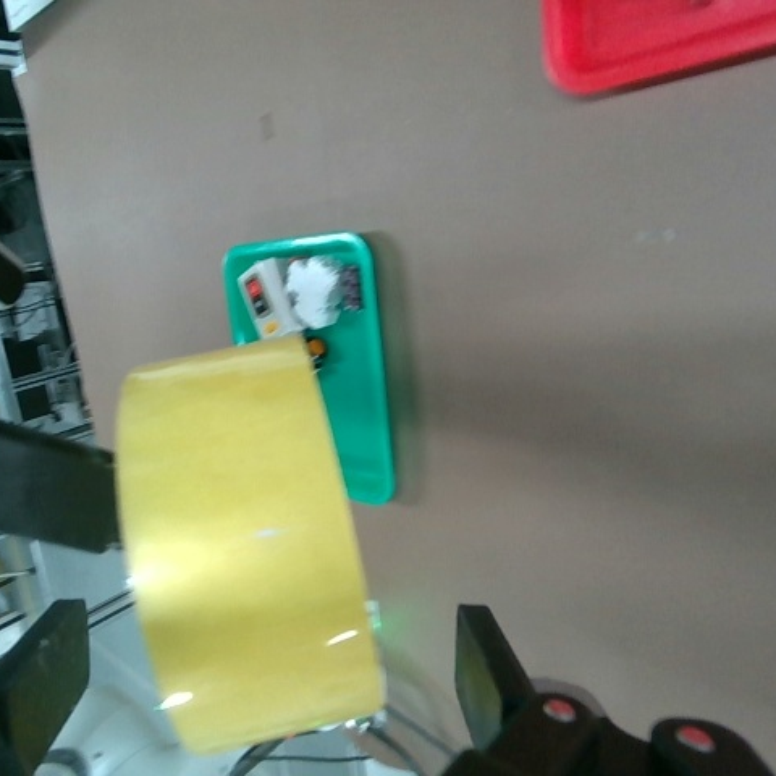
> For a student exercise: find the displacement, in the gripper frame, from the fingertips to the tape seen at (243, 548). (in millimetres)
6 millimeters to the left, 29 millimeters up and 27 millimeters back, gripper frame.
